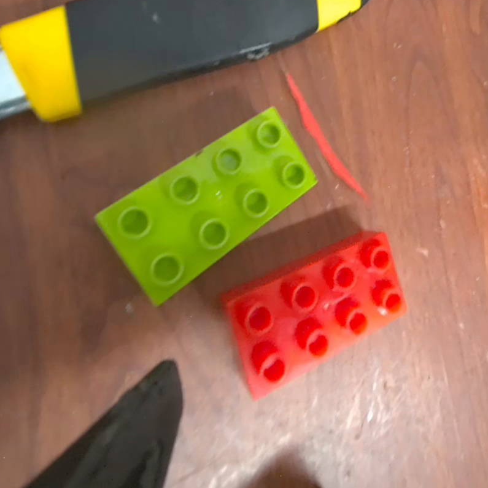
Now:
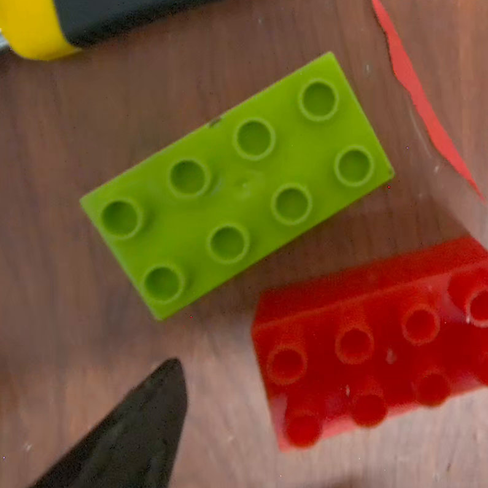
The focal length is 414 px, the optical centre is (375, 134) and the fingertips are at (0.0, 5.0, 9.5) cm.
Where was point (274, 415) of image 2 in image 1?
[248, 369]
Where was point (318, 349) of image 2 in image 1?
[280, 305]
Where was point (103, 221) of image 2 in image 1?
[121, 226]
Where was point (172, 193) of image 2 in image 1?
[174, 201]
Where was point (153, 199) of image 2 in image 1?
[159, 207]
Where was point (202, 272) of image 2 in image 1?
[194, 259]
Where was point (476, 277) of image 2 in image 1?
[374, 243]
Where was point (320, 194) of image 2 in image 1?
[274, 195]
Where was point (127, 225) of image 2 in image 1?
[139, 227]
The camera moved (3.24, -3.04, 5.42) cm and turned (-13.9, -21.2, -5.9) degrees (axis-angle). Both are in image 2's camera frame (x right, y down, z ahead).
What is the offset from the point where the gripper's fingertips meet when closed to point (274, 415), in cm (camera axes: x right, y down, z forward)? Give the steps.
In image 1: (248, 369)
Lens distortion: small
Without the rotation = (248, 369) rotated by (13.9, 21.2, 5.9) degrees = (394, 238)
Parallax in y = 238 - 415 = -177 px
Pixels from centre = 238 - 134 = 104 px
Depth = (focal length * move down - pixels from centre * move ahead) / parallax = (414 * (-3.04) - 104 * 5.42) / (-177) = (-1258.56 - 563.68) / (-177) = -1822.24 / (-177) = 10.3 cm
Right of the camera ~ -2.5 cm
Down from the camera ~ 6.5 cm
Offset = (right, down, depth) - fingertips = (-2.5, 6.5, 10.3) - (0.0, 5.0, 9.5) = (-2.5, 1.5, 0.8) cm
Between the fingers? maybe
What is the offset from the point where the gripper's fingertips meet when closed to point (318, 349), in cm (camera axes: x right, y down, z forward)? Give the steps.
In image 1: (280, 305)
Lens distortion: small
Without the rotation = (280, 305) rotated by (13.9, 21.2, 5.9) degrees = (426, 191)
Parallax in y = 191 - 349 = -158 px
Pixels from centre = 191 - 134 = 57 px
Depth = (focal length * move down - pixels from centre * move ahead) / parallax = (414 * (-3.04) - 57 * 5.42) / (-158) = (-1258.56 - 308.94) / (-158) = -1567.5 / (-158) = 9.9 cm
Right of the camera ~ -1.4 cm
Down from the camera ~ 4.8 cm
Offset = (right, down, depth) - fingertips = (-1.4, 4.8, 9.9) - (0.0, 5.0, 9.5) = (-1.4, -0.2, 0.4) cm
Between the fingers? yes
